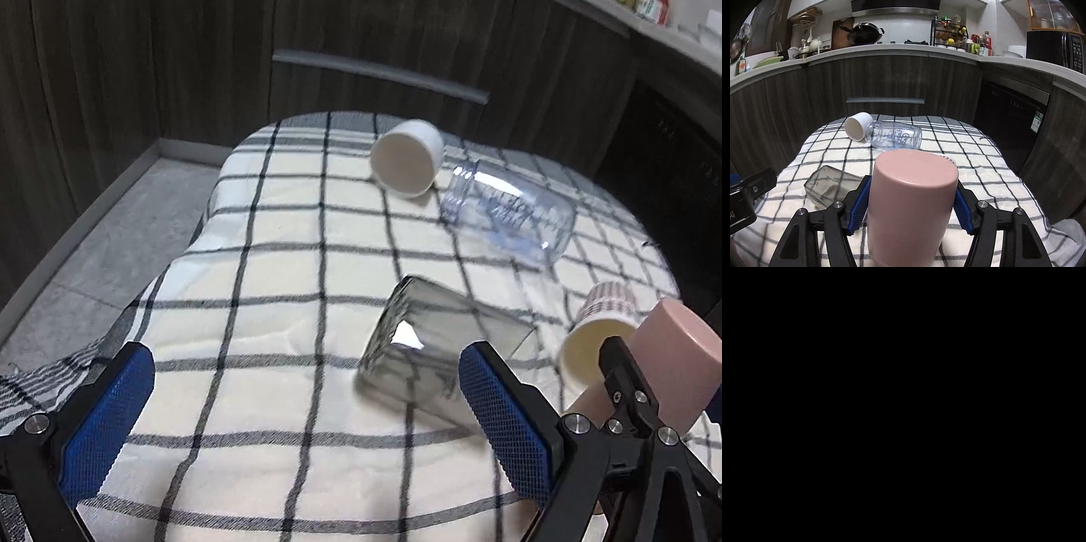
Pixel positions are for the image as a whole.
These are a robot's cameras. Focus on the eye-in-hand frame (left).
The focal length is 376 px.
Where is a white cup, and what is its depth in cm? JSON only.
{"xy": [406, 165], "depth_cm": 35.0}
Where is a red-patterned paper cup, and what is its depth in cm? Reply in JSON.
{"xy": [595, 333], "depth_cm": 19.6}
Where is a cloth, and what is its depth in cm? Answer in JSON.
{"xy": [250, 289], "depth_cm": 26.4}
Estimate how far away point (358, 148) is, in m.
0.437
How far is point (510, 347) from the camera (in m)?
0.187
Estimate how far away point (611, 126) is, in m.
0.775
